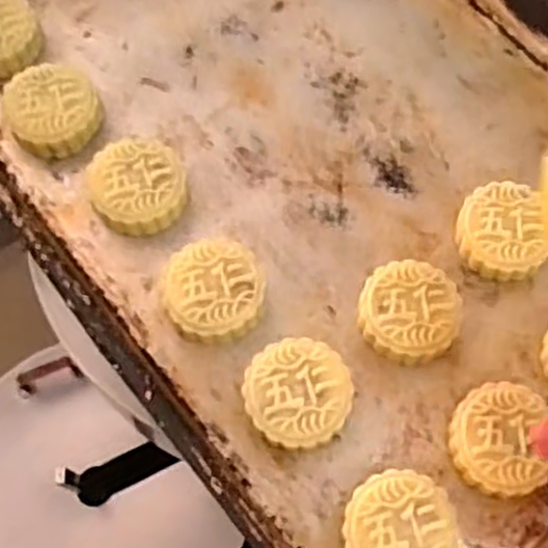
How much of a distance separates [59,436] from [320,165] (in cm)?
60.6

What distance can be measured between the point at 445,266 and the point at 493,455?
0.140 meters

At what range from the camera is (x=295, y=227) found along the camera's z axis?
0.542 m

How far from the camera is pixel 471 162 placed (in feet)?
1.817

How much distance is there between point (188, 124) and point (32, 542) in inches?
24.82

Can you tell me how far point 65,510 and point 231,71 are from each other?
0.638 m

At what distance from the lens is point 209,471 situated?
0.430m

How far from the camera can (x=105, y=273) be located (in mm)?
528

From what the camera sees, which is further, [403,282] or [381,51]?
[381,51]

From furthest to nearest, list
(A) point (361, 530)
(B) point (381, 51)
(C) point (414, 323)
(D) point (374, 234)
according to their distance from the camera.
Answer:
1. (B) point (381, 51)
2. (D) point (374, 234)
3. (C) point (414, 323)
4. (A) point (361, 530)

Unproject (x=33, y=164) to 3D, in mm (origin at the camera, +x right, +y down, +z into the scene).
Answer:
(-171, -79, 560)

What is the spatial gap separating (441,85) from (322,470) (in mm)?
309

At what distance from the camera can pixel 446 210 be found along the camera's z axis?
54.1 centimetres

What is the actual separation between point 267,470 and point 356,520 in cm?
6.7

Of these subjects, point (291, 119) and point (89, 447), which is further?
point (89, 447)

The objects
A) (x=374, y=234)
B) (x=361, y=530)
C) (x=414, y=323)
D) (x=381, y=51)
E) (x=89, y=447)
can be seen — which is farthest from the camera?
(x=89, y=447)

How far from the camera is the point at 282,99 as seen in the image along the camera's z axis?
0.585m

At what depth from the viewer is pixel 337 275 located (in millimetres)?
526

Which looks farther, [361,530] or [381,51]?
[381,51]

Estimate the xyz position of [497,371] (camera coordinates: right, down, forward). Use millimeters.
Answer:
(149, 64, 493)

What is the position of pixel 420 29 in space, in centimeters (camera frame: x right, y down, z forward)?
(11.9, -19.7, 60.2)

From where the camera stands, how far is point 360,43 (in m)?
0.600

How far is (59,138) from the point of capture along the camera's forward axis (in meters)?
0.549
